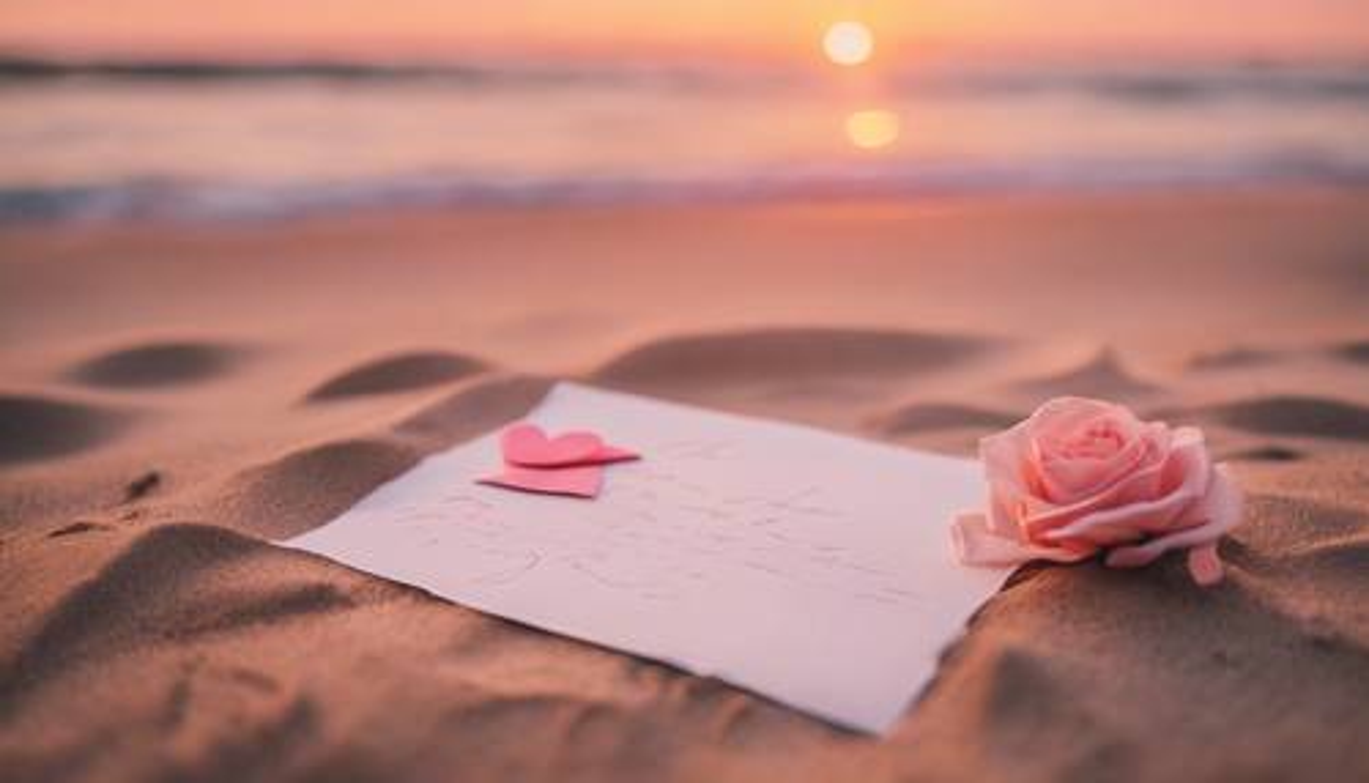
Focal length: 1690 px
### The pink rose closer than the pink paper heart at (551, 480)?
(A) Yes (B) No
A

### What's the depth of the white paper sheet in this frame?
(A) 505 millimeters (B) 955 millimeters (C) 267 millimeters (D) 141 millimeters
A

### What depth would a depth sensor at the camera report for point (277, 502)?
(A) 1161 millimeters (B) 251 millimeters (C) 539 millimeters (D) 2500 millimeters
C

